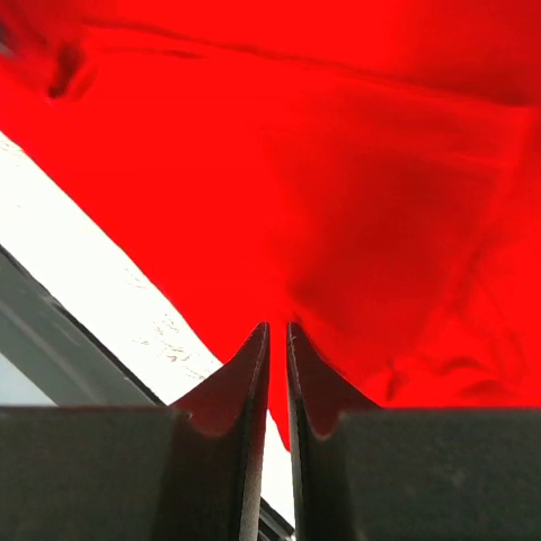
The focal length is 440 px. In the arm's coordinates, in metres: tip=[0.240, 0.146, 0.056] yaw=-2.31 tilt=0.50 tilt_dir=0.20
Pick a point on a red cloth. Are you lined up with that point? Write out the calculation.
Red cloth: at (401, 177)
Going straight down, the gripper lands at: (319, 269)
Gap right in the image: about 0.027 m
Gap up in the image: about 0.043 m
Image right, in the arm's axes = (cos(yaw), sin(yaw)) = (cos(-2.31), sin(-2.31)) = (-0.674, -0.739)
Image up, in the arm's axes = (-sin(yaw), cos(yaw)) = (0.739, -0.674)
Move = gap right * image right + gap up * image up = 0.027 * (-0.674, -0.739) + 0.043 * (0.739, -0.674) = (0.014, -0.049) m
Goal = tip + move = (0.240, 0.146) + (0.014, -0.049) = (0.254, 0.097) m
Length of the move = sqrt(0.014^2 + (-0.049)^2) = 0.051 m
Lined up (within 0.02 m)? 0.051 >= 0.02, so no
